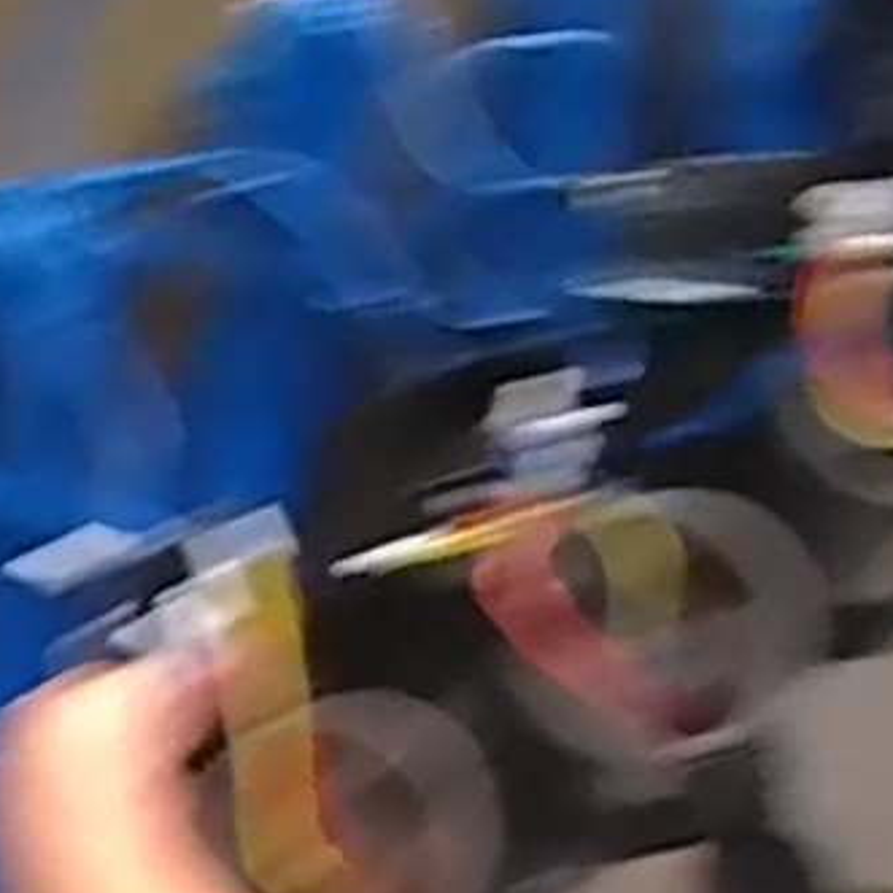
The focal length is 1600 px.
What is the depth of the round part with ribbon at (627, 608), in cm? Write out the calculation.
Opposite edges: (469, 584), (830, 586)
Real size ≈ 12.1 cm
Size in the image = √((830 − 469)² + (586 − 584)²) = 361 px
Distance from the camera = focal length × real size ÷ size in the image = 1600 × 12.1 ÷ 361 = 53.6 cm
